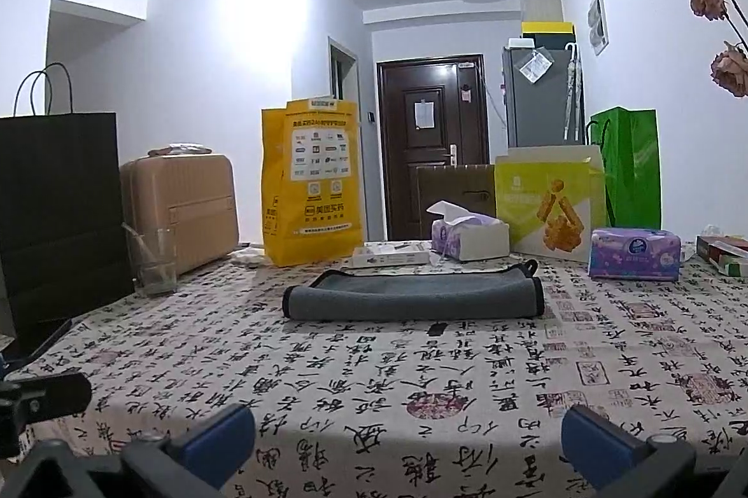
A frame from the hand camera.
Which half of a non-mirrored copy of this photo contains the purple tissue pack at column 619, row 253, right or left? right
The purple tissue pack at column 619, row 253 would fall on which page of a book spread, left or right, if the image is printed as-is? right
